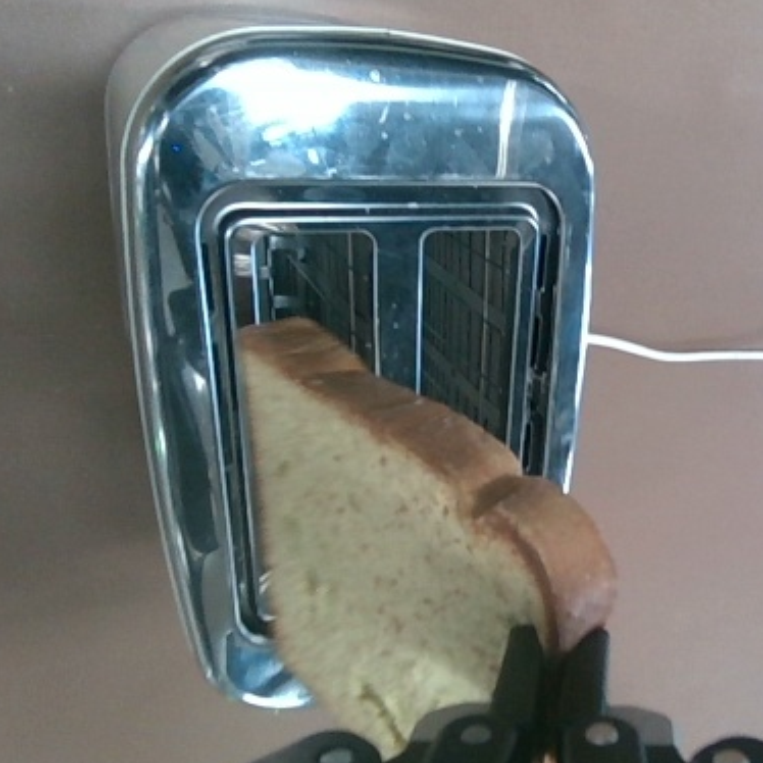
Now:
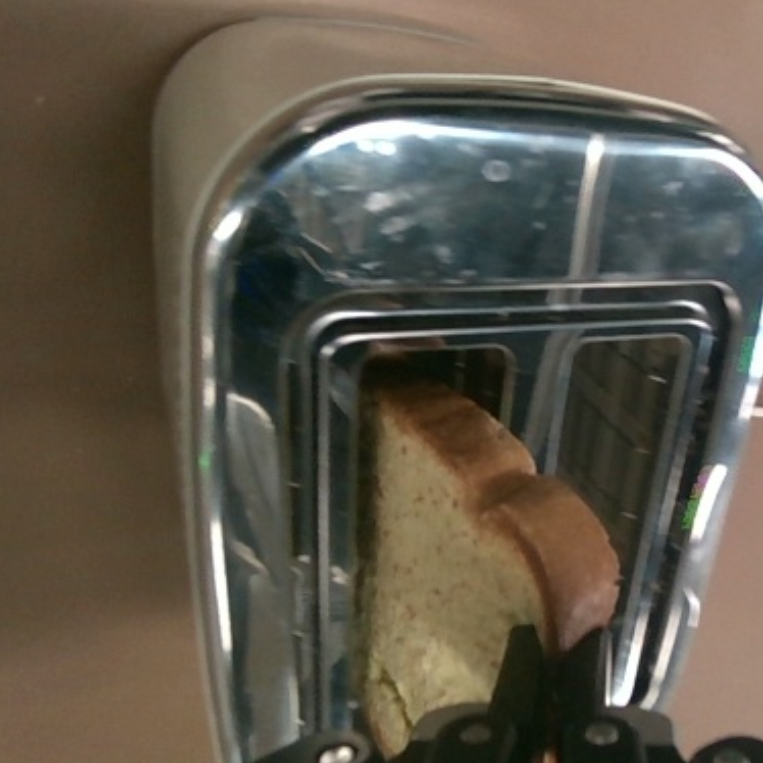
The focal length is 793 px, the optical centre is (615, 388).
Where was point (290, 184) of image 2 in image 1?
[193, 103]
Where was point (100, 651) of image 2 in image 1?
[83, 574]
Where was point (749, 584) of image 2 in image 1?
[679, 522]
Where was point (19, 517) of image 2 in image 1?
[7, 448]
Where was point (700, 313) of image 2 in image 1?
[531, 212]
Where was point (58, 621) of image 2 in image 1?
[44, 544]
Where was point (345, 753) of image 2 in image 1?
on the gripper
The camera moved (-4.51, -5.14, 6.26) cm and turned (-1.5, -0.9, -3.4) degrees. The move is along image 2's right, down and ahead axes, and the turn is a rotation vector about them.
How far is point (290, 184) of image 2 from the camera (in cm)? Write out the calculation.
In image 1: (193, 103)
Lens distortion: small
Without the rotation = (193, 103) rotated by (1.5, 0.9, 3.4) degrees = (223, 57)
Parallax in y = 57 - 184 = -127 px
Pixels from centre = 57 - 388 = -331 px
Depth = (focal length × move down - pixels from centre × move ahead) / parallax = (793 × (-5.14) - (-331) × 6.26) / (-127) = (-4076.02 - (-2072.06)) / (-127) = -2003.96 / (-127) = 15.8 cm
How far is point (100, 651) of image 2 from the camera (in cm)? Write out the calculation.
In image 1: (83, 574)
Lens distortion: small
Without the rotation = (83, 574) rotated by (1.5, 0.9, 3.4) degrees = (94, 520)
Parallax in y = 520 - 651 = -131 px
Pixels from centre = 520 - 388 = 132 px
Depth = (focal length × move down - pixels from centre × move ahead) / parallax = (793 × (-5.14) - 132 × 6.26) / (-131) = (-4076.02 - 826.32) / (-131) = -4902.34 / (-131) = 37.4 cm
